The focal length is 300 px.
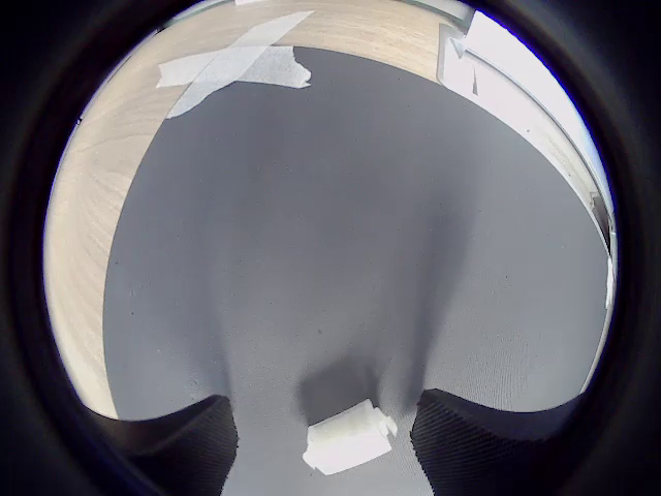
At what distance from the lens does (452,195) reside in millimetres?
93

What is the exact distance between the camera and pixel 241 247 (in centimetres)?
9.0

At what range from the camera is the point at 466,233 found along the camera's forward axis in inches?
3.62

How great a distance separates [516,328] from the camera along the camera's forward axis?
8.9 centimetres

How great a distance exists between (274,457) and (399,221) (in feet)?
0.33

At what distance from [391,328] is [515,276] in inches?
2.17

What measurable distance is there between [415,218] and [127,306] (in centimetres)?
11.8

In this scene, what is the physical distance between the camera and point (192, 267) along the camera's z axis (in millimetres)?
89

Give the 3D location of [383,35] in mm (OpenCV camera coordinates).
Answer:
(28, -122, 104)

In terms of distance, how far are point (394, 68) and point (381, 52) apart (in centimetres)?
1.6

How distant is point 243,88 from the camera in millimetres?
97

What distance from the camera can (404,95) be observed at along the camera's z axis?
0.320 feet

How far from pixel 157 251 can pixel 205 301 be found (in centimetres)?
2.8

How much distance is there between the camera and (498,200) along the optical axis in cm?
9.4

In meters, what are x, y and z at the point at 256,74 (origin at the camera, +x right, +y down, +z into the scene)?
(-0.034, -0.081, 0.098)

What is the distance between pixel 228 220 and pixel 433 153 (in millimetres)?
75

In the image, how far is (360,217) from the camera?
0.09 metres

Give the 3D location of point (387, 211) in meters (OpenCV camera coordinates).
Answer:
(0.017, -0.014, 0.092)
